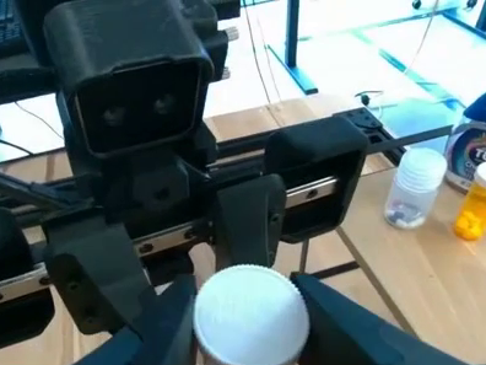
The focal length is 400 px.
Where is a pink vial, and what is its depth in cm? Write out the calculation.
Position in the image: (252, 323)
Edges: (204, 357), (305, 338)
Apparent size = sqrt((305 - 204)^2 + (357 - 338)^2) = 103 px
Actual size ≈ 2.2 cm
Distance = focal length * actual size / apparent size = 400 * 2.2 / 103 = 8.5 cm
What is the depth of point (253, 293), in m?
0.09
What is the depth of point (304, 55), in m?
2.77
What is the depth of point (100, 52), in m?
0.12
